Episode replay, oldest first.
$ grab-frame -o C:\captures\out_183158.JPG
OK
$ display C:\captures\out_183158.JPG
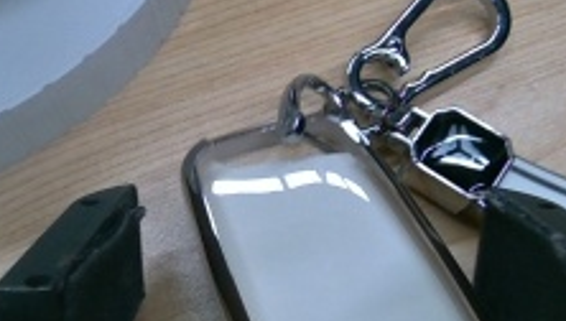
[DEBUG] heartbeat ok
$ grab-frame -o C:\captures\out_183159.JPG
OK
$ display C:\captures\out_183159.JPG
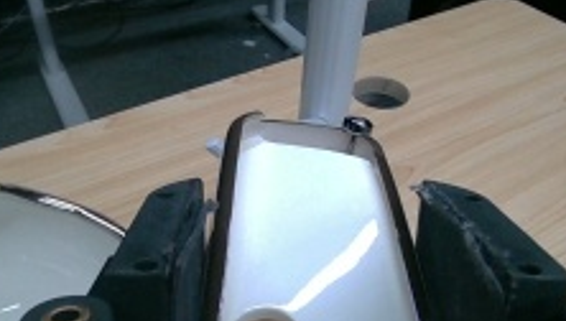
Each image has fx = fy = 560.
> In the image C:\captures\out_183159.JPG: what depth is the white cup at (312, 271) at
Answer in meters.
~0.093 metres
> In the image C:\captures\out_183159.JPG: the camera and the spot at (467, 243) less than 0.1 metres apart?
yes
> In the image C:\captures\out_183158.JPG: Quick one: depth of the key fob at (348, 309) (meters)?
~0.091 metres
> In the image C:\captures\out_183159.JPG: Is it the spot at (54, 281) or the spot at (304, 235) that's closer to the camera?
the spot at (304, 235)
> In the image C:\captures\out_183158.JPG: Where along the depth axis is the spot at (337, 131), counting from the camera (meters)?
~0.110 metres
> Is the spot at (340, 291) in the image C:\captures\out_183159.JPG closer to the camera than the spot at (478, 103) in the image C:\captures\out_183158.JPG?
yes
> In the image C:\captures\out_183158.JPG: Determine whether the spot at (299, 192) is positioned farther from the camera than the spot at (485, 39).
no
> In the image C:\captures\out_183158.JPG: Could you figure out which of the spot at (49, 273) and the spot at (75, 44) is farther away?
the spot at (75, 44)
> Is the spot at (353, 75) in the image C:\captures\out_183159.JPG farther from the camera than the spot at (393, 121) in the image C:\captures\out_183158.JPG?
yes
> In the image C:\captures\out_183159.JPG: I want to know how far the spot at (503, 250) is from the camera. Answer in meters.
~0.078 metres
